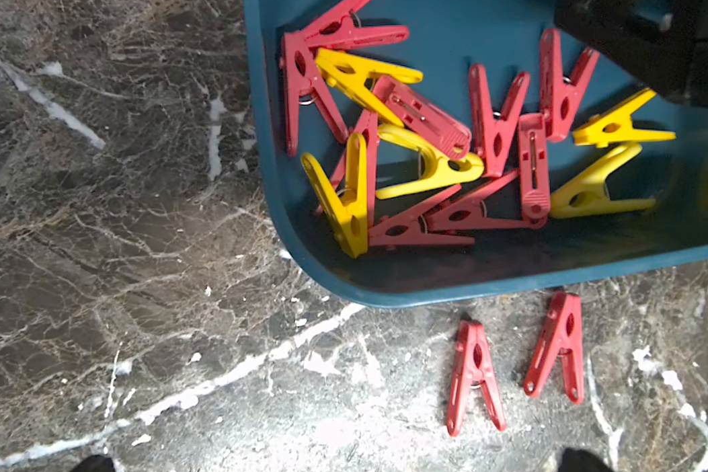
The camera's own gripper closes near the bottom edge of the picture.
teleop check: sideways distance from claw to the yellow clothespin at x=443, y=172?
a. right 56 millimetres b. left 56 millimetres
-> a
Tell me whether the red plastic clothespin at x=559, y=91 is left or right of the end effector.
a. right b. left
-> a
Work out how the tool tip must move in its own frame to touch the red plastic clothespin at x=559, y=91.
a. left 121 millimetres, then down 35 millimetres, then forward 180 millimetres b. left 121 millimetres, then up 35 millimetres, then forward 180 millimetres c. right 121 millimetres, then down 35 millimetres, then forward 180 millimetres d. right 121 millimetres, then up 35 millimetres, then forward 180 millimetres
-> d
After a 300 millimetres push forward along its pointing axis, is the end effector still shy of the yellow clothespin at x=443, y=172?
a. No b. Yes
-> a
